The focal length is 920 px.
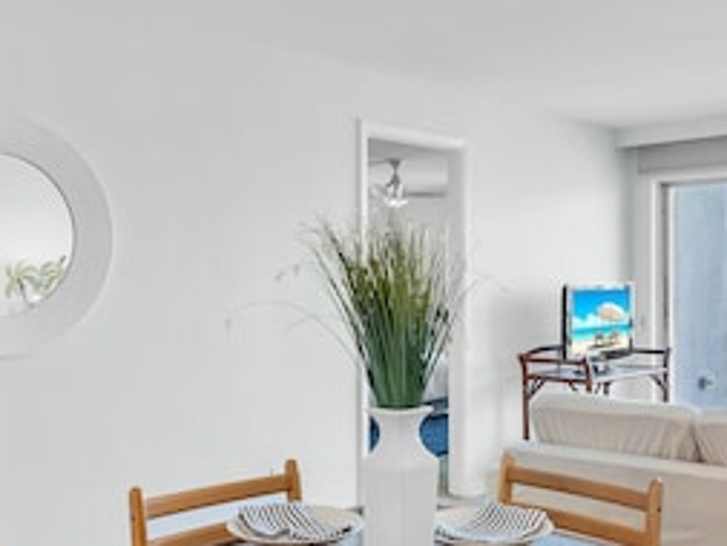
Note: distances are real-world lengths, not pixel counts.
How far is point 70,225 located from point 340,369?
5.36ft

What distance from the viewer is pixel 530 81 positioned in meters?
5.12

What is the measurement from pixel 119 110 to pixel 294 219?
1015 mm

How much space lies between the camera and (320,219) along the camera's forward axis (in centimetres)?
451

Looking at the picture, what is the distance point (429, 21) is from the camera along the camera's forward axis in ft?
12.9

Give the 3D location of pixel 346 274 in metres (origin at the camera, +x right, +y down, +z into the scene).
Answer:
(-0.03, 0.00, 1.75)

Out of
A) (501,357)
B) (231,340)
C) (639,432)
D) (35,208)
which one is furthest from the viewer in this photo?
(501,357)

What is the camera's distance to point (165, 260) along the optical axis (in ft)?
12.9

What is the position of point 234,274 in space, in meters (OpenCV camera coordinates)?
(-0.58, 0.01, 4.21)

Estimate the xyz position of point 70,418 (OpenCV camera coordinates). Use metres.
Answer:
(-1.14, 0.57, 3.65)

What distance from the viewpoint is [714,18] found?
390 centimetres

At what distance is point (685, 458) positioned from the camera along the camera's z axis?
2755 mm

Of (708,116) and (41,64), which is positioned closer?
(41,64)

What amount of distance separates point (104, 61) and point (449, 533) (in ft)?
8.52

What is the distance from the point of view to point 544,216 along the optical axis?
6.03 metres

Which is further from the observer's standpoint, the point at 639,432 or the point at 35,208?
the point at 35,208

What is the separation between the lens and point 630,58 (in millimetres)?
4612

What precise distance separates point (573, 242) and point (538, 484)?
4206 millimetres

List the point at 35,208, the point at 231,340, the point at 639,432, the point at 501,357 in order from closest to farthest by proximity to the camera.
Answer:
the point at 639,432
the point at 35,208
the point at 231,340
the point at 501,357

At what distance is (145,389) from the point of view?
3.88 meters

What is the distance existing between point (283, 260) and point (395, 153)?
6.35 feet

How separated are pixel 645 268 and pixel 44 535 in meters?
4.72

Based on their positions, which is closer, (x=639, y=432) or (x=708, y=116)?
(x=639, y=432)
